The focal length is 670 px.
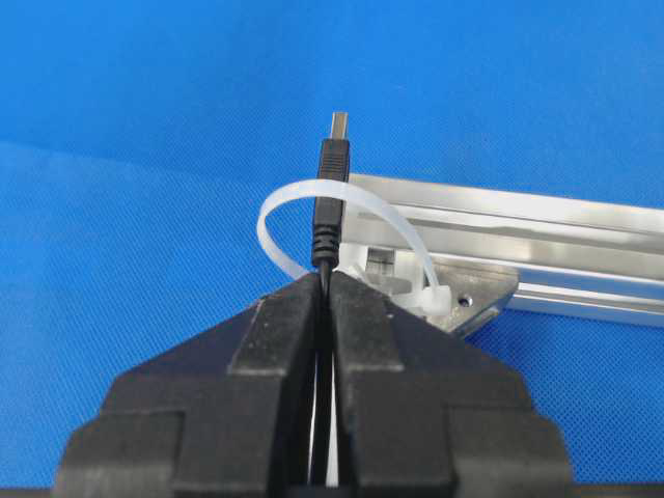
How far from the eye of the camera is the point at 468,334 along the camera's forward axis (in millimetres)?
208

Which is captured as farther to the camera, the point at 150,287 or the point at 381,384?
the point at 150,287

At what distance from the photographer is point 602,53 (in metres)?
0.275

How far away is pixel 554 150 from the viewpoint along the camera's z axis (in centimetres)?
25.0

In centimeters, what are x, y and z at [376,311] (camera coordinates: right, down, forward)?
(0.8, 0.9, 11.9)

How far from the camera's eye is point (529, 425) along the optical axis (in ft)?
0.260

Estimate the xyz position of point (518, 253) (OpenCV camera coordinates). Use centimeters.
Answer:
(5.6, -0.1, 19.9)

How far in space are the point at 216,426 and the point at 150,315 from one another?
0.143 m

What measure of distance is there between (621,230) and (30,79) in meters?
0.224

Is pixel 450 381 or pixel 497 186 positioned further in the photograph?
pixel 497 186

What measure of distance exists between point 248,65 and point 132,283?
0.103 m

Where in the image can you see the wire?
[330, 198]

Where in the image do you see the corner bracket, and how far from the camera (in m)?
[467, 301], 0.200 m

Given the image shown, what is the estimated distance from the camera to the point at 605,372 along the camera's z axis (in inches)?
8.22

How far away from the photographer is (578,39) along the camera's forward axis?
0.279m

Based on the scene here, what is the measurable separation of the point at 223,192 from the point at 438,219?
0.259 ft

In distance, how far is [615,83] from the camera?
0.267 metres

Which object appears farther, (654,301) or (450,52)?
(450,52)

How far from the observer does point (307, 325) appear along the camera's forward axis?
0.411ft
